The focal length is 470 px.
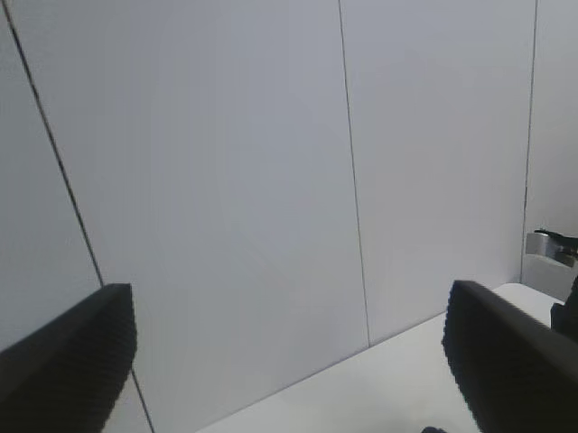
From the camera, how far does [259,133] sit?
2.122ft

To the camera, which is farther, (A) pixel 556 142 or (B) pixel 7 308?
(A) pixel 556 142

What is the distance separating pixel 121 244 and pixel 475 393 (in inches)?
21.98

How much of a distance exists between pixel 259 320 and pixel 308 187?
22.3 centimetres

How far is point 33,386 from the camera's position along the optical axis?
0.079 m

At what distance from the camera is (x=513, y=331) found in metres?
0.093

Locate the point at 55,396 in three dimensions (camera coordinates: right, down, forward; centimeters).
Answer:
(-4.4, 3.5, 8.6)

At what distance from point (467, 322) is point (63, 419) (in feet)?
0.293

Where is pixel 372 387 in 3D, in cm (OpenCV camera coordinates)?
(12.7, 29.7, 75.5)

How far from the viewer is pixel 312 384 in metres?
0.782

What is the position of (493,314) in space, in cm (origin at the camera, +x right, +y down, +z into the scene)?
(4.3, 2.4, 10.0)

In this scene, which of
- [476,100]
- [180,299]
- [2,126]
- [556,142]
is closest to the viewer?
[2,126]

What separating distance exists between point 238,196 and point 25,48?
30.3 centimetres

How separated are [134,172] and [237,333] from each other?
29.4 cm

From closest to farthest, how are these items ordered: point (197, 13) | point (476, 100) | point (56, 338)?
point (56, 338)
point (197, 13)
point (476, 100)

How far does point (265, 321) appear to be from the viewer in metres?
0.735

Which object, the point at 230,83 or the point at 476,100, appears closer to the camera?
the point at 230,83

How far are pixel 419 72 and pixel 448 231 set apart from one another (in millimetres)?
302

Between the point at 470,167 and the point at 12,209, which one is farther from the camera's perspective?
the point at 470,167

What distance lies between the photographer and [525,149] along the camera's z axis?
2.962ft

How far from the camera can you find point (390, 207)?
2.590 feet

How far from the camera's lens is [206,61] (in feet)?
1.936

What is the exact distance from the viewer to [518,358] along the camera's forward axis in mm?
91
